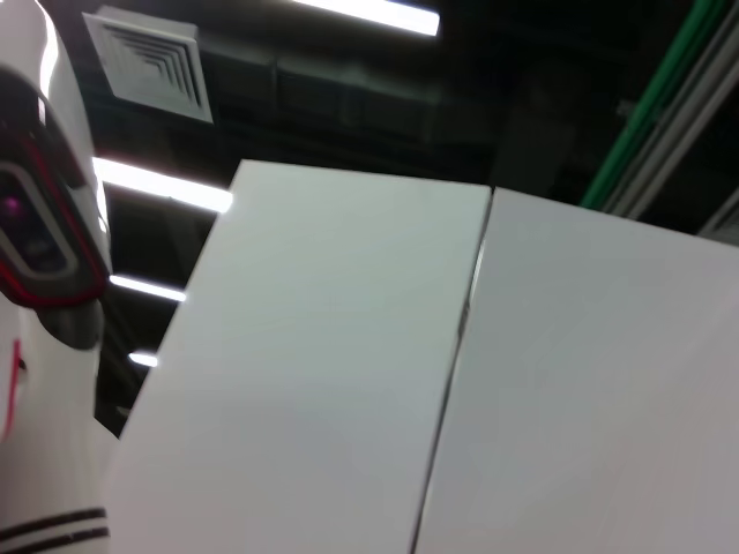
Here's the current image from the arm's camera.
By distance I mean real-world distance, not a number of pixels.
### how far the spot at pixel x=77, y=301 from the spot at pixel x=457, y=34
292.7cm

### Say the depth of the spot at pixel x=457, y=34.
301.7cm

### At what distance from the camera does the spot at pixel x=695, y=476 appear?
82.5cm

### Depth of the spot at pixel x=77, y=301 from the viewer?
33.5cm

